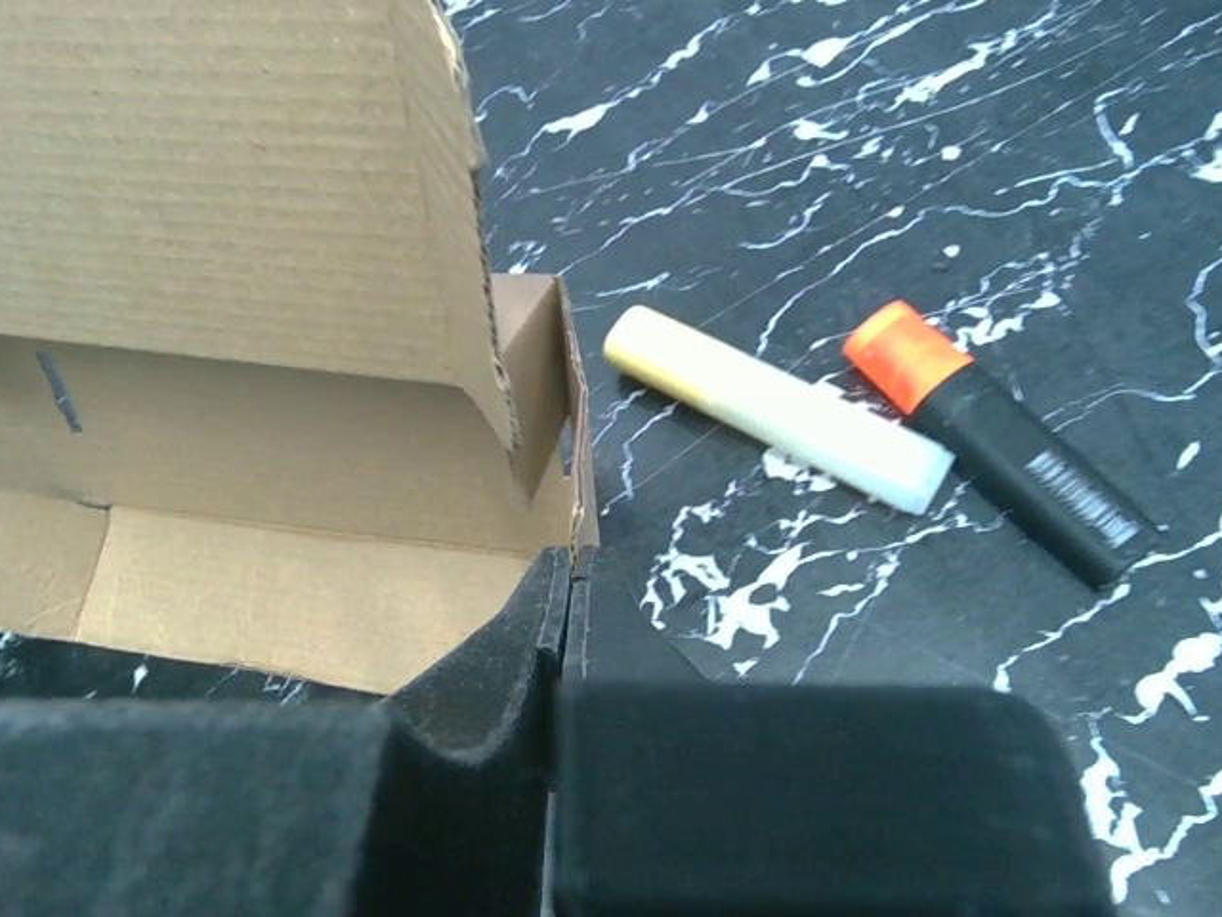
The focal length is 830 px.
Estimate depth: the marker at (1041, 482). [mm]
Around 237 millimeters
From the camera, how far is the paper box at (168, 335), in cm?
Around 17.6 centimeters
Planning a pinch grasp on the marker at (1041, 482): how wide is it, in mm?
Around 25 millimeters
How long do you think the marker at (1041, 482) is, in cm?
Around 10.4 centimeters
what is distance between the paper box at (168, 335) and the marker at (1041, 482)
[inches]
Around 9.0 inches
